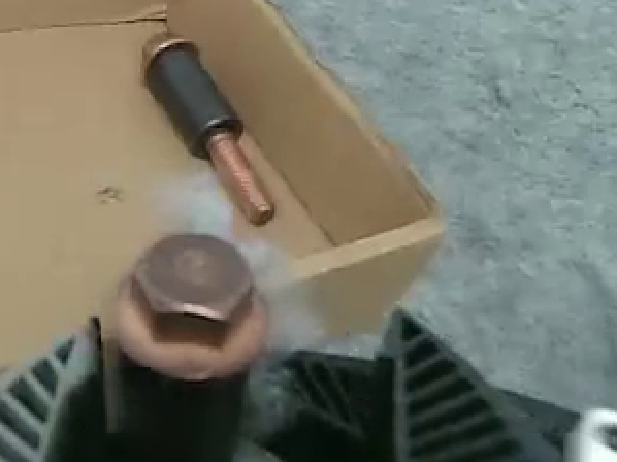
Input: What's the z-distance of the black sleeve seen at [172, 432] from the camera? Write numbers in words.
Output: twelve centimetres
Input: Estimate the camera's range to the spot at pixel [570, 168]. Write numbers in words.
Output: thirty-seven centimetres
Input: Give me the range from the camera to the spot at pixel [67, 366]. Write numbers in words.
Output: twelve centimetres
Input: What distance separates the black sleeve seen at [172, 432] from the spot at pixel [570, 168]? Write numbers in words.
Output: twenty-seven centimetres
